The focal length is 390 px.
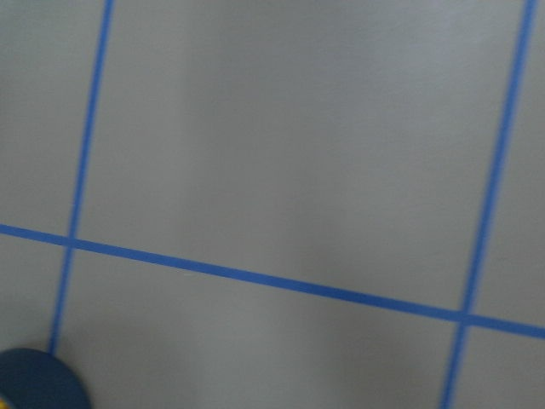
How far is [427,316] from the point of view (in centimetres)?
35.5

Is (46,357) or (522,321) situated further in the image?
(46,357)

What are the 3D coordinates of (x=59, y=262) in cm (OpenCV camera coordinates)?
(-22.6, 6.3, 41.5)

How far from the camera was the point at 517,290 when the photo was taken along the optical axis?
13.51 inches

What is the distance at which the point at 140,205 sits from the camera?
40.0 centimetres

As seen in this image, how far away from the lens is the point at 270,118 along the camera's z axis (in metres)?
0.379

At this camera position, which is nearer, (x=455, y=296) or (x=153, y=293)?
(x=455, y=296)

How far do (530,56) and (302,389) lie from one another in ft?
1.197

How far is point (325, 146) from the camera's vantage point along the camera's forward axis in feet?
1.215

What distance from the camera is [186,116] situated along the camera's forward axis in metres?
0.393

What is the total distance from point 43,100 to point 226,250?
0.256m

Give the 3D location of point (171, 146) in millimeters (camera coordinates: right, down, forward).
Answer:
(-102, -57, 395)

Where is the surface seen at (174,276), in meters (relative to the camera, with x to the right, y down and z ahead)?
(-0.099, 0.074, 0.394)

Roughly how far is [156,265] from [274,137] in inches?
6.89

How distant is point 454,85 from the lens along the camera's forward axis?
0.352 meters

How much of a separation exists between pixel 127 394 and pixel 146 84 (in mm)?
318

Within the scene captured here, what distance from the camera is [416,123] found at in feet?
1.171

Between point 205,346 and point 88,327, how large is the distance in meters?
0.128

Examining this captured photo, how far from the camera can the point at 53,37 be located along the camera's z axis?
41.6 centimetres

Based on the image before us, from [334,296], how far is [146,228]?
0.199m

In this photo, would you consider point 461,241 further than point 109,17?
No
